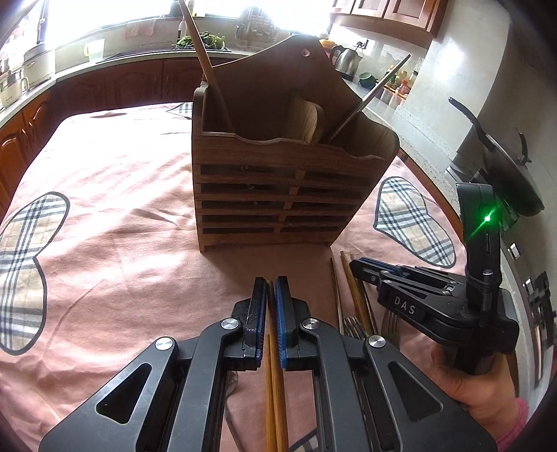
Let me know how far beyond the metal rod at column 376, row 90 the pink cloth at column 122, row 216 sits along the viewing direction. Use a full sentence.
The pink cloth at column 122, row 216 is more remote from the camera than the metal rod at column 376, row 90 by 3.5 centimetres.
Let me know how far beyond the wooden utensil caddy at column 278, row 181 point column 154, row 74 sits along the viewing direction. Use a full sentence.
Point column 154, row 74 is more remote from the camera than the wooden utensil caddy at column 278, row 181 by 65.7 centimetres.
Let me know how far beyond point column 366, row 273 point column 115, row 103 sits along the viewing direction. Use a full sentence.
Point column 115, row 103 is more remote from the camera than point column 366, row 273 by 64.4 centimetres.
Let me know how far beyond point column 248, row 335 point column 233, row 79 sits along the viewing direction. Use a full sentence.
Point column 233, row 79 is more remote from the camera than point column 248, row 335 by 5.3 centimetres.
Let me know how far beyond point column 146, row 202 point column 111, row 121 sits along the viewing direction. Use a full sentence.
Point column 111, row 121 is more remote from the camera than point column 146, row 202 by 9.7 centimetres.
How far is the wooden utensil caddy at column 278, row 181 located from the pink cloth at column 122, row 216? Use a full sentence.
The Euclidean distance from the wooden utensil caddy at column 278, row 181 to the pink cloth at column 122, row 216 measures 16.3 centimetres.
